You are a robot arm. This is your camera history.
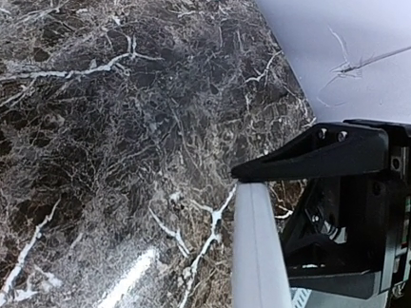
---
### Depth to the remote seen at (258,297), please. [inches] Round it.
3 inches.

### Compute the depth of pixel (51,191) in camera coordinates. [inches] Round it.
10 inches.

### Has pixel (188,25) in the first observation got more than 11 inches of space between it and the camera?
Yes.

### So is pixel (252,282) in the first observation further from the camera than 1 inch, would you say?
Yes.

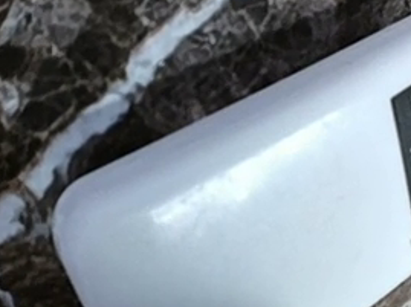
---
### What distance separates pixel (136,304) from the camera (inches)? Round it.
3 inches.

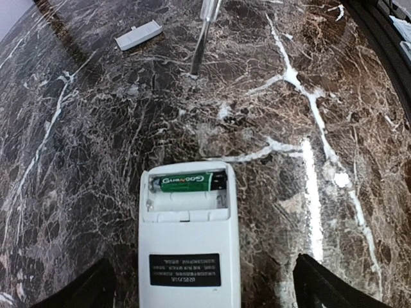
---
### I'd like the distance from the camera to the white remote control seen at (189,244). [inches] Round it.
4 inches.

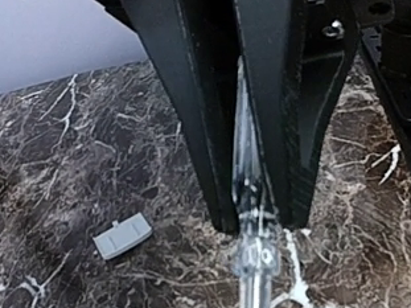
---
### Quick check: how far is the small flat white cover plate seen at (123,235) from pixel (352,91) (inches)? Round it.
12 inches.

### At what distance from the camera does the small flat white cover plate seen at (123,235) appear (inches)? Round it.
15 inches.

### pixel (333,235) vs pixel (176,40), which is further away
Pixel (333,235).

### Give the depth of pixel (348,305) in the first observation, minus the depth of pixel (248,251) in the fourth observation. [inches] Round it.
19 inches.

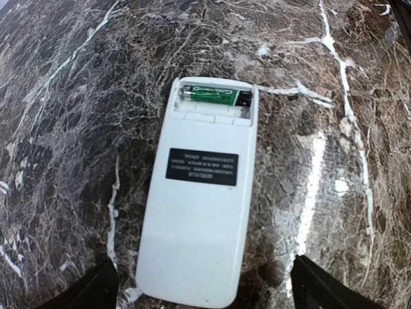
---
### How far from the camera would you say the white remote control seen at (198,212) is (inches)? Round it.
4 inches.

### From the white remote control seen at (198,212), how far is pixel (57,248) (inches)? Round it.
4 inches.

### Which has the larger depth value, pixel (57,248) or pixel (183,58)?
Pixel (183,58).

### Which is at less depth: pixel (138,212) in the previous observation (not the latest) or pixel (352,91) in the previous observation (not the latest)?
Pixel (138,212) in the previous observation (not the latest).

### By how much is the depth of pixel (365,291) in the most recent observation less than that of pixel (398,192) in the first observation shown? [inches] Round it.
2 inches.

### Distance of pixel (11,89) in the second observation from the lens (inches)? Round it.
3 inches.

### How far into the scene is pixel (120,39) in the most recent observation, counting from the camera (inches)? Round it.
7 inches.

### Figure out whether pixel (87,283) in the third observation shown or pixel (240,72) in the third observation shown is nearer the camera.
Pixel (87,283) in the third observation shown.

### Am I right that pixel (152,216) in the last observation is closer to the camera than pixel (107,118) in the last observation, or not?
Yes.

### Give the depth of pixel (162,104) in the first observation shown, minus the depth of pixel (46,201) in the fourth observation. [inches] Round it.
-3 inches.

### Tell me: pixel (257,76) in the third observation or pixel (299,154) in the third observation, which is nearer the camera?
Pixel (299,154) in the third observation.

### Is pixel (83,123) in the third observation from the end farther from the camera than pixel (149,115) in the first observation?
No.

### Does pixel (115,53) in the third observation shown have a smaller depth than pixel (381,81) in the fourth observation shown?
Yes.

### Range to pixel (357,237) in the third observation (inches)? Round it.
4 inches.

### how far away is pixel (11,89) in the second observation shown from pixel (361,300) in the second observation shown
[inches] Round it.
3 inches.

